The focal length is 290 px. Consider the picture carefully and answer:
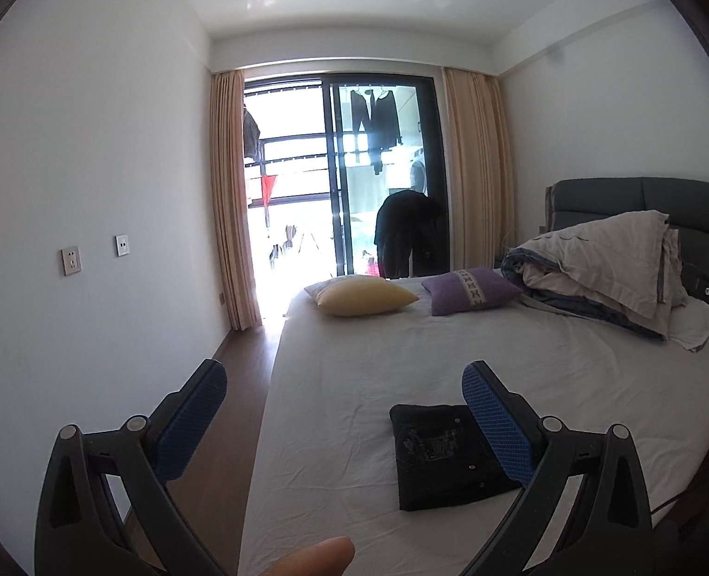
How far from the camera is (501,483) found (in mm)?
336

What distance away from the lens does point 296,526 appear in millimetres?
321

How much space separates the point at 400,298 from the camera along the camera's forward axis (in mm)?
1130

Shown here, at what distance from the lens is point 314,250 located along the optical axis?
3.636 m

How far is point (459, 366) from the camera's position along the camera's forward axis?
76.9 cm

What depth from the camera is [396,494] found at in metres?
0.380

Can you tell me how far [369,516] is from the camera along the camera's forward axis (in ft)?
1.125

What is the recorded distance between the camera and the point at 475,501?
13.22 inches
